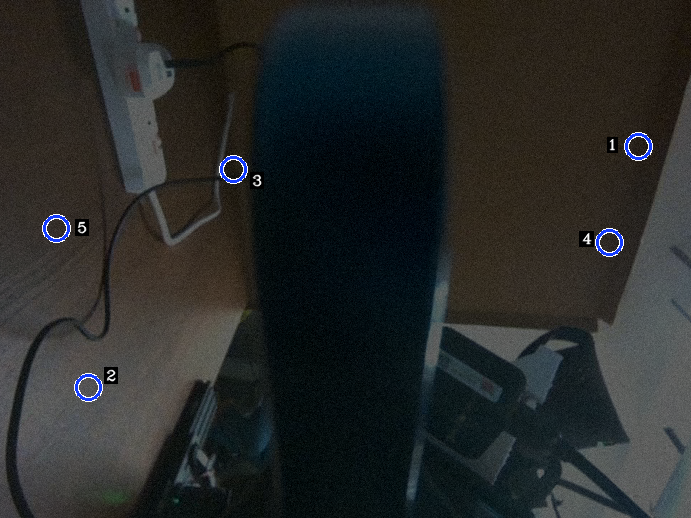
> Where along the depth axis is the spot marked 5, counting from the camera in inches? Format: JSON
{"result_in": 15.8}
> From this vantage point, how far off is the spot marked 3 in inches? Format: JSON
{"result_in": 35.0}
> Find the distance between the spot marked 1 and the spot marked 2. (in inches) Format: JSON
{"result_in": 34.9}
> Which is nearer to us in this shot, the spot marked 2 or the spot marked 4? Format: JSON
{"result": "spot marked 2"}
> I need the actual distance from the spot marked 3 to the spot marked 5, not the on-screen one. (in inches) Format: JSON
{"result_in": 20.1}
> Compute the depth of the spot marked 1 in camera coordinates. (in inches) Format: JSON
{"result_in": 31.2}
